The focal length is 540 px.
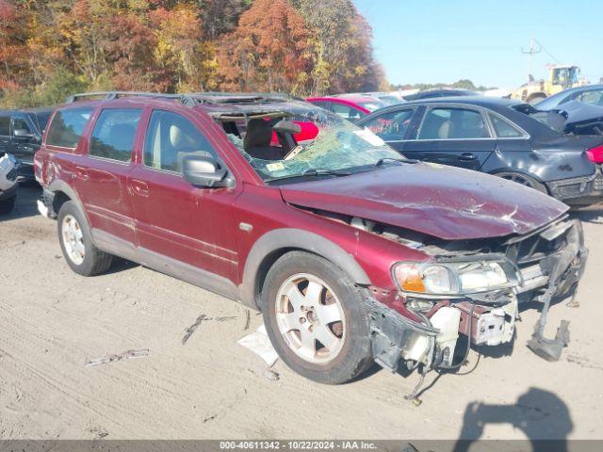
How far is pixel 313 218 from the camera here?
329 centimetres

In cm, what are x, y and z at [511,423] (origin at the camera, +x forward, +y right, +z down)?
(296, 116, 109)

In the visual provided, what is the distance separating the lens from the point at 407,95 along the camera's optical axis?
18016 mm

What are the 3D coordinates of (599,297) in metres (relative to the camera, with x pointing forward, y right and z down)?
(4.57, 2.54, 0.61)

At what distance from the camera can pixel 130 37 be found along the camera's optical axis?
24641mm

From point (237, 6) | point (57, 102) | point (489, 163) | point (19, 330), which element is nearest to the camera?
point (19, 330)

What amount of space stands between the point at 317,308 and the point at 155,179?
180cm

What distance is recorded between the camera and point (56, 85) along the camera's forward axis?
79.2 ft

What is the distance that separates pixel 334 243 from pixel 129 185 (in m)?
2.15

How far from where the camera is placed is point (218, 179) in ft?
12.0

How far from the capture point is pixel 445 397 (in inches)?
126

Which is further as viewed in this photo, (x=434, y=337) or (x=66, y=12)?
(x=66, y=12)

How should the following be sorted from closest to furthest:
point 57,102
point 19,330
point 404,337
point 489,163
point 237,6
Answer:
1. point 404,337
2. point 19,330
3. point 489,163
4. point 57,102
5. point 237,6

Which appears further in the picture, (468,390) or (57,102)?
(57,102)

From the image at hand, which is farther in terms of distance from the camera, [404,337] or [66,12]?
[66,12]

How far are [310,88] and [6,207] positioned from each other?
2337 cm

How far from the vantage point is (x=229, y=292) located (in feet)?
12.7

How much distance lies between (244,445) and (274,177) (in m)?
1.76

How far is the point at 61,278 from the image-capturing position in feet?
18.0

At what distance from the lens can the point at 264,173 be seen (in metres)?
3.75

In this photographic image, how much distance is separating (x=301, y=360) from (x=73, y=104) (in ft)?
12.5

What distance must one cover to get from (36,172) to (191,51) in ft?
71.5

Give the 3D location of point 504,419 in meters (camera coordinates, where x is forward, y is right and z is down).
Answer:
(2.99, 1.14, 1.08)
